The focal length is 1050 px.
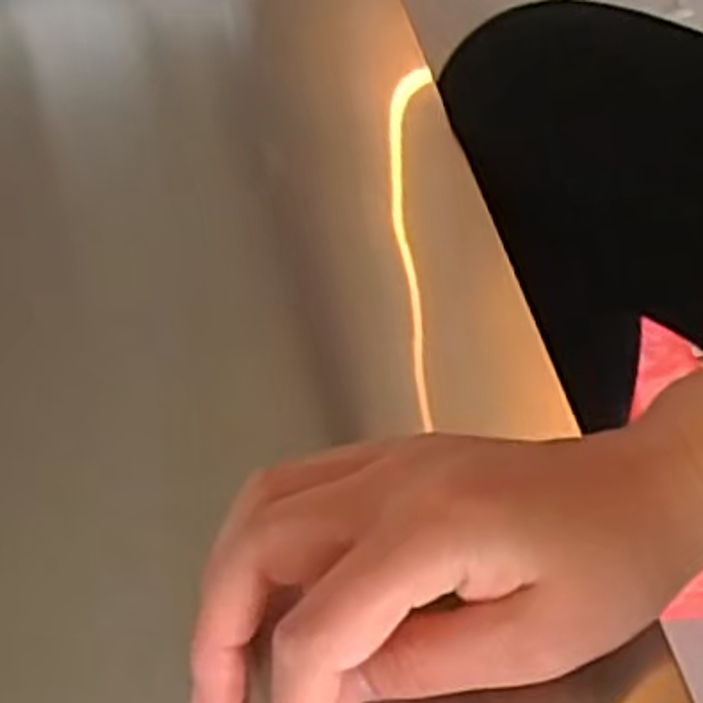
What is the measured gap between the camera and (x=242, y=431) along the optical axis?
61.7 cm

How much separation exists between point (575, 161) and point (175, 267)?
233 millimetres

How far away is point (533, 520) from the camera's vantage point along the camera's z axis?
261mm

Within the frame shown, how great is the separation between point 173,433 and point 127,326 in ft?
0.226

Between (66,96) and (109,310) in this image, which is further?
(109,310)

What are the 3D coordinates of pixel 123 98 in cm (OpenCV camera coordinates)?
(-11.2, -12.5, 51.7)

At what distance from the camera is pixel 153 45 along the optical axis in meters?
0.504

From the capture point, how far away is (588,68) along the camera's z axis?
16.71 inches

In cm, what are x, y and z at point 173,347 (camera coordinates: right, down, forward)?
(-9.9, -0.3, 59.7)

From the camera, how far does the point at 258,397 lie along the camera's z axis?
60.9cm

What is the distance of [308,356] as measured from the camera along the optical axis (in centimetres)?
60.1

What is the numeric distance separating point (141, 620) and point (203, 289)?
0.643 ft

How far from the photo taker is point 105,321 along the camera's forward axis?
1.922 feet

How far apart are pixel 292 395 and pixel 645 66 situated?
285 millimetres

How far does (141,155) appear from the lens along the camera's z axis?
0.536 meters

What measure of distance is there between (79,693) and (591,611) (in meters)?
0.431

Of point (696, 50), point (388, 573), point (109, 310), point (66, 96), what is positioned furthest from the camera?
point (109, 310)

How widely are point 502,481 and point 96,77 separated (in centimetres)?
33.3

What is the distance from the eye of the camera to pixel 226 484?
62.3cm

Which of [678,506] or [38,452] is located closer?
[678,506]

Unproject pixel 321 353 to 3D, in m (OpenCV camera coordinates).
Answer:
(-0.016, 0.000, 0.600)

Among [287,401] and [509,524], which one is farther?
[287,401]

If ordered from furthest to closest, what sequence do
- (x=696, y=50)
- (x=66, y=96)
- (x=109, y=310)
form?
(x=109, y=310) → (x=66, y=96) → (x=696, y=50)
